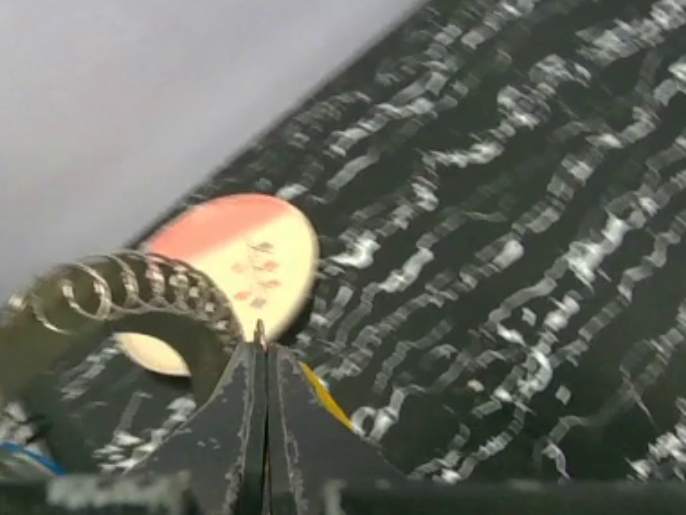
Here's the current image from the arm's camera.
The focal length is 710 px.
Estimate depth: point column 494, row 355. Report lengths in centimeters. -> About 53 centimetres.
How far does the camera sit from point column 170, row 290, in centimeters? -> About 23 centimetres.
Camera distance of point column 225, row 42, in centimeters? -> About 80 centimetres.
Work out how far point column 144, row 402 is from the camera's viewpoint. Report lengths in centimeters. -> About 61 centimetres.
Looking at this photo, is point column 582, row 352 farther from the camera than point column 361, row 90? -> No.
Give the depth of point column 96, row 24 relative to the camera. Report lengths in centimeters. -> About 70 centimetres.
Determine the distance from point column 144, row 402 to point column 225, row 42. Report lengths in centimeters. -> About 42 centimetres.
